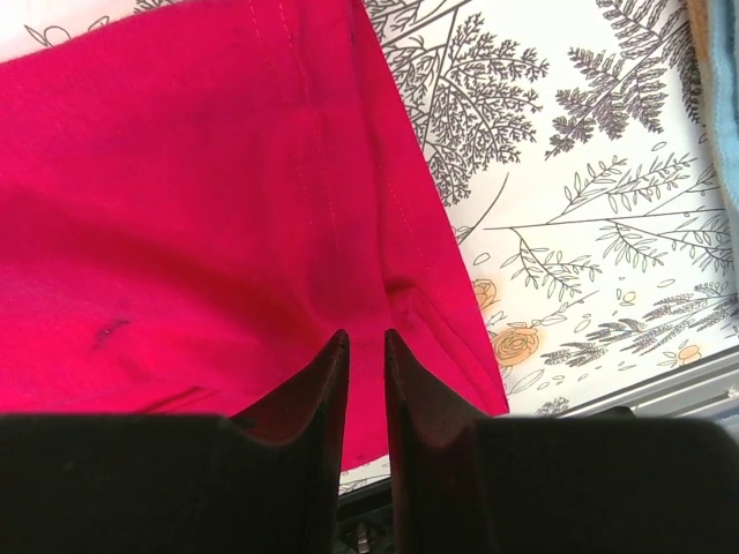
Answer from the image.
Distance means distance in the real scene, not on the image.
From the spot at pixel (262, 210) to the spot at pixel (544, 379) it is 17 cm.
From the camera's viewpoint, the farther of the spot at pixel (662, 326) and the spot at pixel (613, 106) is the spot at pixel (662, 326).
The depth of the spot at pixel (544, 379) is 23 cm.
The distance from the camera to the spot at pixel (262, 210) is 14 cm.
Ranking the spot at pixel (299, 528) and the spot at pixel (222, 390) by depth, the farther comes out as the spot at pixel (222, 390).
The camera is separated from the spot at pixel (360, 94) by 13 cm.
